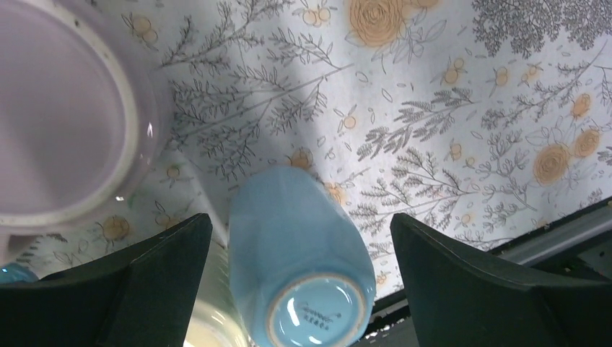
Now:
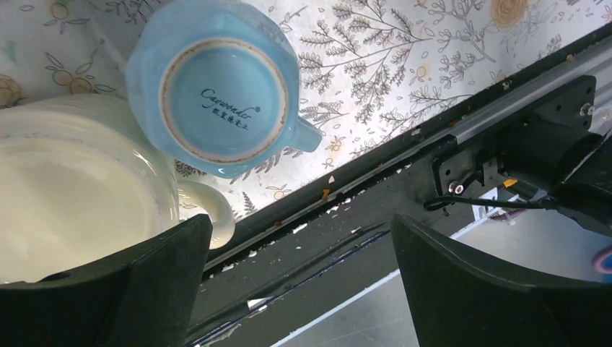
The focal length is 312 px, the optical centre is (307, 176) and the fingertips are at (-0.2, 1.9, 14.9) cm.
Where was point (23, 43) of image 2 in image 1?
[141, 194]
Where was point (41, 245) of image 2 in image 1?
out of view
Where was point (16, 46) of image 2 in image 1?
[135, 196]
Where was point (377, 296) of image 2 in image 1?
out of view
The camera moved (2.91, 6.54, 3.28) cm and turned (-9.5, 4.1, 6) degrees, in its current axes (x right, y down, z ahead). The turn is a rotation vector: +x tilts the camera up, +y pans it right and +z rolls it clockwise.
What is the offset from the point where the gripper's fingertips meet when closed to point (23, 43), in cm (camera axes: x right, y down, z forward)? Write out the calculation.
Match in image 1: (141, 194)
Lens distortion: small
Corrected for the turn = (141, 194) rotated by (9.5, -4.1, -6) degrees = (111, 161)
Parallax in y = 161 − 43 = 118 px
Pixels from centre = 161 − 176 = -15 px
Depth = (focal length × move down − pixels from centre × move ahead) / parallax = (312 × 6.54 − (-15) × 3.28) / 118 = (2040.48 − (-49.2)) / 118 = 2089.68 / 118 = 17.7 cm
Right of the camera ≈ -16.3 cm
Down from the camera ≈ -7.7 cm
Offset = (right, down, depth) − fingertips = (-16.3, -7.7, 17.7) − (-0.2, 1.9, 14.9) = (-16.1, -9.6, 2.8) cm
Between the fingers? no
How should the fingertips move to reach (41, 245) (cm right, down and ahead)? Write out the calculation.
Match in image 1: out of view, so can't triangulate
Depth by eye ≈ 14.0 cm
Right of the camera ≈ -12.1 cm
Down from the camera ≈ 3.1 cm
Offset = (right, down, depth) − fingertips = (-12.1, 3.1, 14.0) − (-0.2, 1.9, 14.9) = (-11.9, 1.2, -0.9) cm
Between the fingers? no
